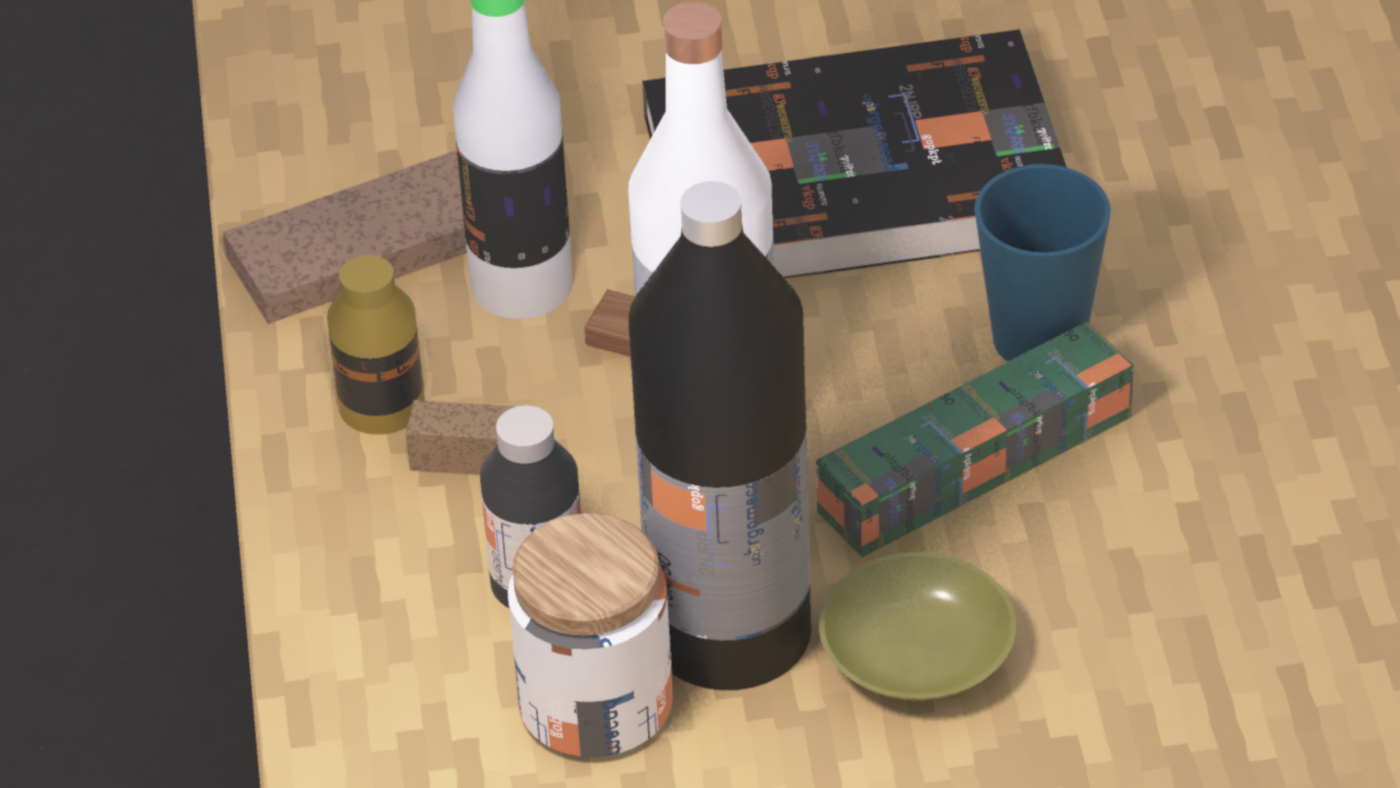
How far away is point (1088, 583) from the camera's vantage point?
2.446 m

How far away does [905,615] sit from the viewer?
242.9 centimetres

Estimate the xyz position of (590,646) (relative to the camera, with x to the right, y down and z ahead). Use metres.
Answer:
(-0.056, 0.129, 2.304)

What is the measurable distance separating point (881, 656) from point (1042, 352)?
215 mm

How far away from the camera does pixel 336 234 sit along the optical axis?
2631mm

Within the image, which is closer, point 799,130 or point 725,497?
point 725,497

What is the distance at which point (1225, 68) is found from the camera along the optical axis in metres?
2.742

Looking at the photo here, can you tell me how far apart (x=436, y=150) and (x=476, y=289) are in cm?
13.8

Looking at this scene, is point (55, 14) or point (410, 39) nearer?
point (410, 39)

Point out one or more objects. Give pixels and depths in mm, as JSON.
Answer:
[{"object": "bottle", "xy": [374, 348], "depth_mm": 2497}, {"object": "box", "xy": [451, 435], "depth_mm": 2500}]

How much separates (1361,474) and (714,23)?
0.462m

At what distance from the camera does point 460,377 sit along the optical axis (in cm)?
257.5

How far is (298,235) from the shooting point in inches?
103.62

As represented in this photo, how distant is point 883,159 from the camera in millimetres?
2651

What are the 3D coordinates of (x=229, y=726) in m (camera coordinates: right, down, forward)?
(-0.340, 0.240, 3.267)

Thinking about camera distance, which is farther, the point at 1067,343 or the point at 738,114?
the point at 738,114

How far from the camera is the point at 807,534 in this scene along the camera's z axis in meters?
2.366

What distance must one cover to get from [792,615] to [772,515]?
0.086 metres
